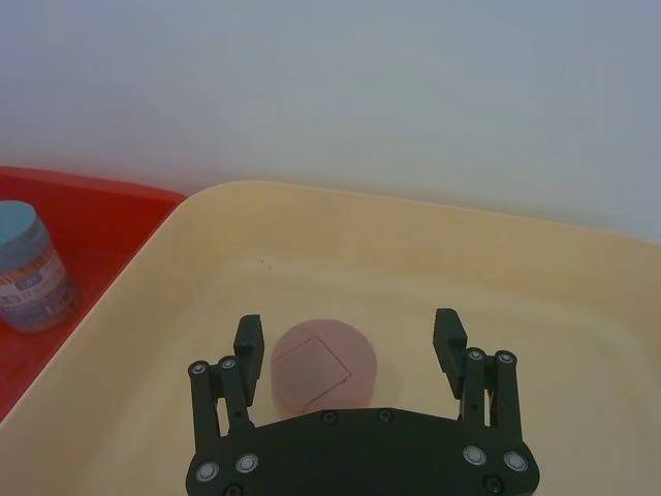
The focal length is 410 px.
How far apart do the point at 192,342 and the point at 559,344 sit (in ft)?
0.87

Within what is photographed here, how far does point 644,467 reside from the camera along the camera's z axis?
0.24m

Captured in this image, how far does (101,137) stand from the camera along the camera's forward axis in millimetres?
344

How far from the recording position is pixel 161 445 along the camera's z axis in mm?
234

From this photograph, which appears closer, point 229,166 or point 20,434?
point 20,434

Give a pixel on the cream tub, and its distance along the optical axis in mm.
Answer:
(516, 280), 304 mm

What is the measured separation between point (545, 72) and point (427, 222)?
0.12 m

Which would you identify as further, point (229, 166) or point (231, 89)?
point (229, 166)

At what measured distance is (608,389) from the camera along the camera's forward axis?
0.27 metres

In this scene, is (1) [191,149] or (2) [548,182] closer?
(2) [548,182]

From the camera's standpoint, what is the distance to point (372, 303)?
1.045 ft

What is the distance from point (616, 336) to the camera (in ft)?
0.97

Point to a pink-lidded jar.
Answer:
(325, 376)

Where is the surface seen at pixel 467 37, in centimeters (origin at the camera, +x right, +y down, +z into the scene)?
(7.5, -11.7, 22.4)

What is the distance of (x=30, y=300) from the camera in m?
0.26

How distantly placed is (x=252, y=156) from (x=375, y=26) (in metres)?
0.14

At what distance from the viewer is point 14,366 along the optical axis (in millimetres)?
268

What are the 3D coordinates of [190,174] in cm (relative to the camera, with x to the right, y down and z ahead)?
(-12.1, -6.3, 34.6)

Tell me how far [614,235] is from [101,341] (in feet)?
1.03
